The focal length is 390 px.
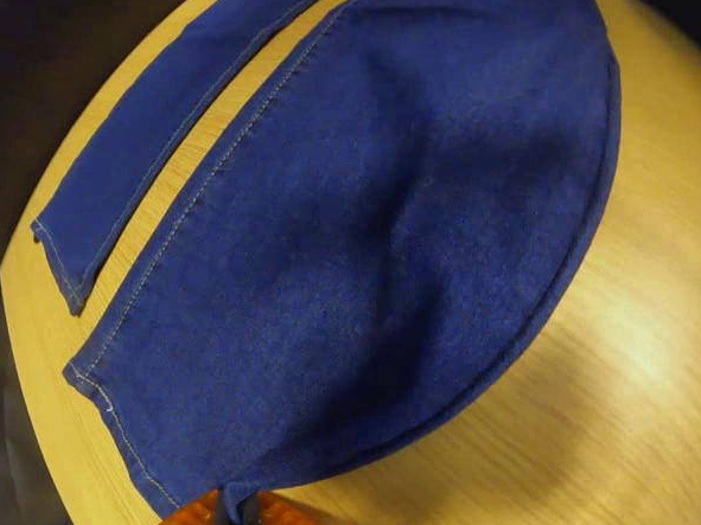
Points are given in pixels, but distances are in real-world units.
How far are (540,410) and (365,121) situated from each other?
14.4 centimetres

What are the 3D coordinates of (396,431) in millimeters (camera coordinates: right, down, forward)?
(18, 61, 112)

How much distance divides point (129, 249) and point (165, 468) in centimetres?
16.5

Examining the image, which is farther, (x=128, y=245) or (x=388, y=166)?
(x=128, y=245)

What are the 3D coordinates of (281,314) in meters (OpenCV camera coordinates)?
(-0.027, 0.023, 0.144)

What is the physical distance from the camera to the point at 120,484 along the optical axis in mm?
149

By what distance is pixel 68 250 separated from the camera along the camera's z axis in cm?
26.3

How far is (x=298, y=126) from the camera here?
0.600ft

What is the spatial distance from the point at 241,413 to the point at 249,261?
0.075m

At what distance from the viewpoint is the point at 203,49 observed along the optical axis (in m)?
0.289

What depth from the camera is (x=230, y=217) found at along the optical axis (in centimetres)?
18.0

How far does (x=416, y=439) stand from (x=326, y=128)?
153 mm

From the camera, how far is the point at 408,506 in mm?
100

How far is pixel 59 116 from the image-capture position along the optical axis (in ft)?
1.250

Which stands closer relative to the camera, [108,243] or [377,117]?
[377,117]

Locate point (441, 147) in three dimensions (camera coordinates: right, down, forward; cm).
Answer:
(3.8, -5.1, 14.0)

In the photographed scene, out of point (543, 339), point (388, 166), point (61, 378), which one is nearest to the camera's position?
point (543, 339)

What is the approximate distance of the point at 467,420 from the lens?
0.107 meters

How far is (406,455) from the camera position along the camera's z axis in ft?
0.357

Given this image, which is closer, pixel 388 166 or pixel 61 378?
pixel 388 166

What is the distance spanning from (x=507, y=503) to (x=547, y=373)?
0.046 m

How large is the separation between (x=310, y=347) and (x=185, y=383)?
70 millimetres

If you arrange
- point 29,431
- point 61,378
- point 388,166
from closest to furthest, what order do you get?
point 388,166, point 61,378, point 29,431
